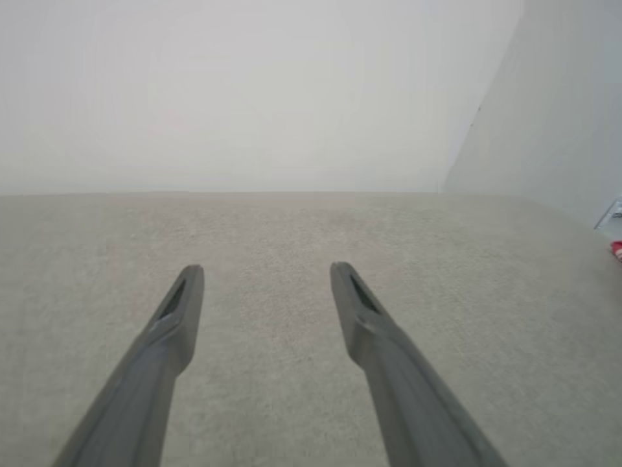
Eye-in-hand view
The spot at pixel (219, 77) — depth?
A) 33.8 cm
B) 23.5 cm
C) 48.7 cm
C
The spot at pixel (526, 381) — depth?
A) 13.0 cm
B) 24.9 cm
B
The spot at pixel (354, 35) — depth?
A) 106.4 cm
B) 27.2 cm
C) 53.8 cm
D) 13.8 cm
C
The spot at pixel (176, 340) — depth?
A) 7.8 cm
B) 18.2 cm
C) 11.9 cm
A
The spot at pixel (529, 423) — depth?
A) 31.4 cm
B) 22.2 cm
B
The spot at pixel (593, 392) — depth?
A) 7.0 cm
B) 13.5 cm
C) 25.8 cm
C
